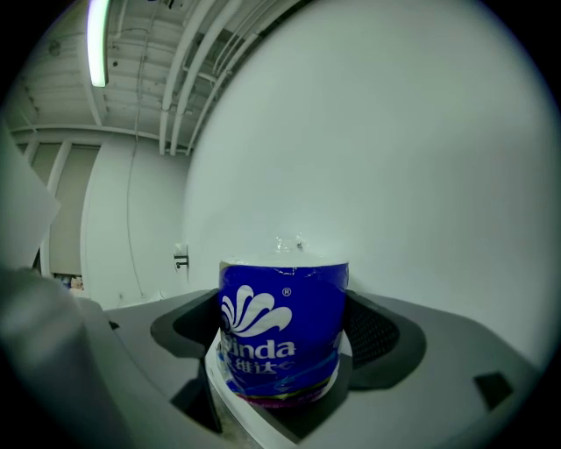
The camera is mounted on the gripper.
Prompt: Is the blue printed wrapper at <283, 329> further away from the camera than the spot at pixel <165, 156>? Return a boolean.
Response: False

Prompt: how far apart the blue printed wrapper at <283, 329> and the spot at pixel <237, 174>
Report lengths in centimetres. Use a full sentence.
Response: Measured point to point, the blue printed wrapper at <283, 329> and the spot at pixel <237, 174> are 32.6 centimetres apart.

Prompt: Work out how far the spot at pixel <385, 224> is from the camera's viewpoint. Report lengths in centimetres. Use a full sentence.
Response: Along the camera's viewing axis, the spot at pixel <385, 224> is 9.1 centimetres out.

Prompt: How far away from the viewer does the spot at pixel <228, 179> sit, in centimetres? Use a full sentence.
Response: The spot at pixel <228, 179> appears at a camera distance of 34.8 centimetres.

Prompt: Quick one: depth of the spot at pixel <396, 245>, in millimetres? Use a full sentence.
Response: From the lens, the spot at pixel <396, 245> is about 83 millimetres away.

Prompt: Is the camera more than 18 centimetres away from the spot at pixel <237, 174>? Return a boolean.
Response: True

